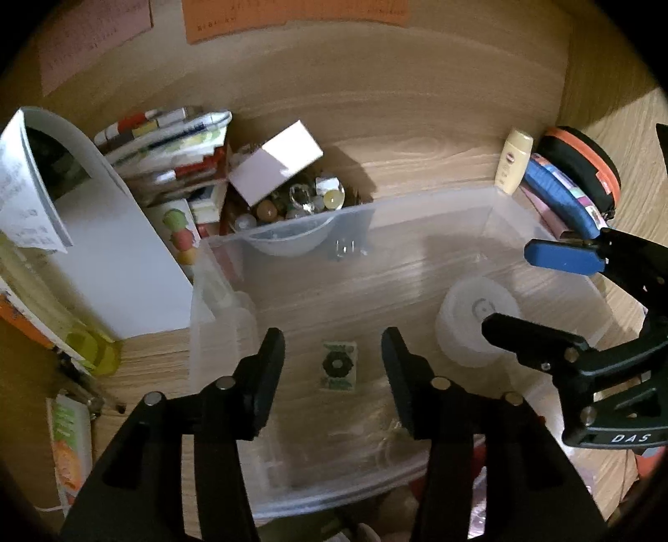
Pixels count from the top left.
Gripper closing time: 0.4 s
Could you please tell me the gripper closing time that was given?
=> The gripper closing time given was 0.4 s.
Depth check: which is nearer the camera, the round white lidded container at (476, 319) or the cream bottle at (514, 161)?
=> The closer one is the round white lidded container.
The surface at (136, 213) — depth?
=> 0.112 m, roughly.
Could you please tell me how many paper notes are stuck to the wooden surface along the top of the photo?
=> Two paper notes
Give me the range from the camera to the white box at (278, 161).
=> It's 0.179 m away.
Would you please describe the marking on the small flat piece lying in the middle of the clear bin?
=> It has a dark hexagon-like shape with a lighter centre on a pale green background.
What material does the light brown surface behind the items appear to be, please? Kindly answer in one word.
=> Wood
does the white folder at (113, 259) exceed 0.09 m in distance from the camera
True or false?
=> true
